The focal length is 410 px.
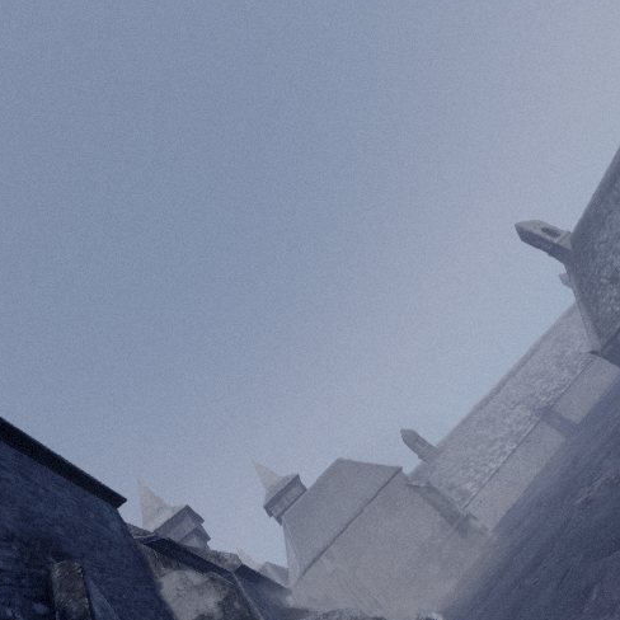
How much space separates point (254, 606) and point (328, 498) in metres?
19.7

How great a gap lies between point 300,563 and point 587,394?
1402 inches

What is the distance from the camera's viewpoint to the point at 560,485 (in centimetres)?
2306

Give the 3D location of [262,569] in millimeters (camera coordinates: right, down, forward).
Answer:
(-4316, 23283, 34741)

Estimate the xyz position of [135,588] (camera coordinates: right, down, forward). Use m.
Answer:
(-2.60, 4.15, 5.68)

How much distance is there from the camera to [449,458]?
45.2 meters

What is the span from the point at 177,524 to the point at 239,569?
1482cm

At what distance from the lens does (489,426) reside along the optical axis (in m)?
46.2

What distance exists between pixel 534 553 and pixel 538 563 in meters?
1.95

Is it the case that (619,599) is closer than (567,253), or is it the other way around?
(619,599)

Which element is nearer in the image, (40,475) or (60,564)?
(60,564)

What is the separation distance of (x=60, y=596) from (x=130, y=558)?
3009mm

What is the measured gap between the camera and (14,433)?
533cm

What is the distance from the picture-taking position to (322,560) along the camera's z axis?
27.8 meters

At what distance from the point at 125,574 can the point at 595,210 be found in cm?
3348

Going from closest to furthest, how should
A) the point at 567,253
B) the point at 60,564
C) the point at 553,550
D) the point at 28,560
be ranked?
the point at 28,560
the point at 60,564
the point at 553,550
the point at 567,253

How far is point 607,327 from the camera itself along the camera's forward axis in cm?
2661

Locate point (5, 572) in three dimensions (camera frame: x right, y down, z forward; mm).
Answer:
(-2717, 2345, 3383)

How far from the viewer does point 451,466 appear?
43.7m

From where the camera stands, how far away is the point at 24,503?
4.55m

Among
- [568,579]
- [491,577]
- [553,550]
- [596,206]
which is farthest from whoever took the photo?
[596,206]

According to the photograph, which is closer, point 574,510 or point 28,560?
point 28,560

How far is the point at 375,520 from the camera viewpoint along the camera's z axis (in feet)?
93.4
